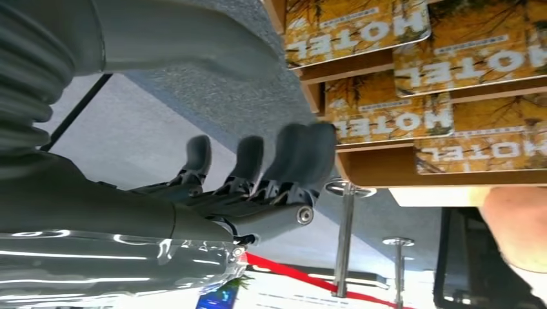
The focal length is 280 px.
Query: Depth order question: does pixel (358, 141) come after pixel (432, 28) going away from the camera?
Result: yes
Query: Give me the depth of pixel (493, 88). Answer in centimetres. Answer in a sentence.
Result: The picture puts pixel (493, 88) at a depth of 12.2 cm.
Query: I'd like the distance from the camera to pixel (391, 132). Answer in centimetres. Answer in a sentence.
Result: Looking through the camera, pixel (391, 132) is about 13.8 cm away.
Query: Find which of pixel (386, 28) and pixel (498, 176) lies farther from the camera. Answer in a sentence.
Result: As for pixel (386, 28) and pixel (498, 176), the farther away is pixel (498, 176).
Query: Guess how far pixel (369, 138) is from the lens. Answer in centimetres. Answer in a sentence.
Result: From the viewpoint of this photo, pixel (369, 138) is 14.4 cm away.
